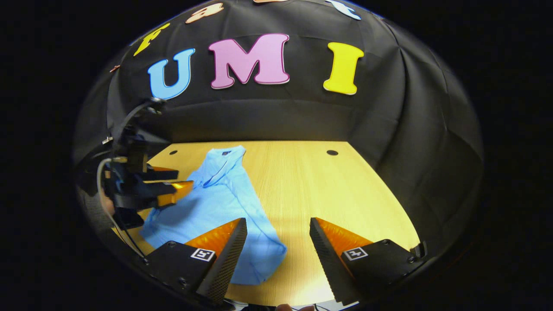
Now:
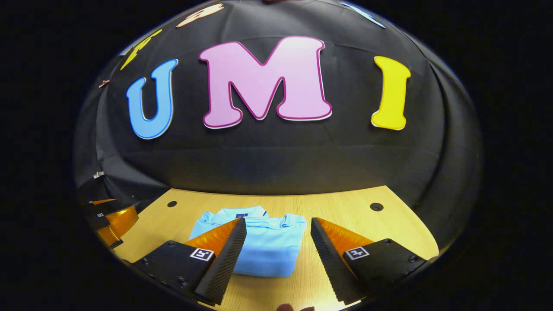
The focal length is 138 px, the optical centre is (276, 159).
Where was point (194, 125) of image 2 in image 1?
[204, 87]
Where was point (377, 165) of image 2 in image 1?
[333, 120]
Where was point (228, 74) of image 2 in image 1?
[226, 58]
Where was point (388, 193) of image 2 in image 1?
[348, 148]
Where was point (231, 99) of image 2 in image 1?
[228, 72]
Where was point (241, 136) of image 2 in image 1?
[233, 93]
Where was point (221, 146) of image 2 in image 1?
[218, 102]
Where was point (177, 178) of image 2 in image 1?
[178, 133]
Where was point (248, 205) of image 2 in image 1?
[232, 146]
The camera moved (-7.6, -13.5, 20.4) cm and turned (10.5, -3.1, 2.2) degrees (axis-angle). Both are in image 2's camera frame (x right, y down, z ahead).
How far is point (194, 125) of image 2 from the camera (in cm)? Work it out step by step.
Same point in image 1: (204, 87)
Lens distortion: too large to triangulate
Estimated depth ≈ 36.7 cm
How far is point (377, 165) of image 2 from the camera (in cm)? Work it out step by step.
Same point in image 1: (333, 120)
Lens distortion: too large to triangulate
Estimated depth ≈ 42.1 cm
